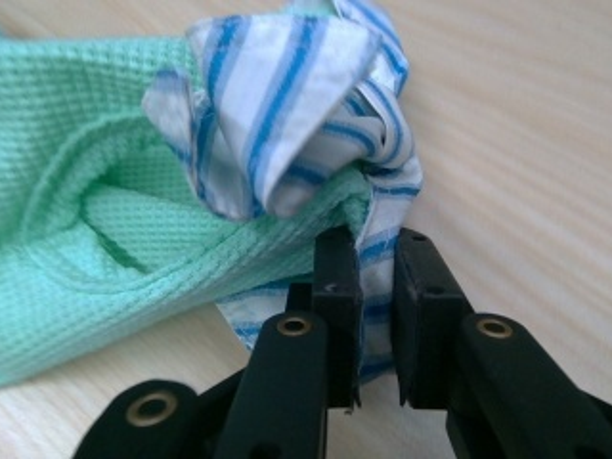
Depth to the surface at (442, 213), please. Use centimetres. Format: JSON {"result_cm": 14.0}
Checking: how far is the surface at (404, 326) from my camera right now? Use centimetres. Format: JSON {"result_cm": 8.2}
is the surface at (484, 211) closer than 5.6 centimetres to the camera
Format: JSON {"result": false}
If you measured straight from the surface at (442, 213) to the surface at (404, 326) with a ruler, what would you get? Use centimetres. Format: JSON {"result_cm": 6.8}
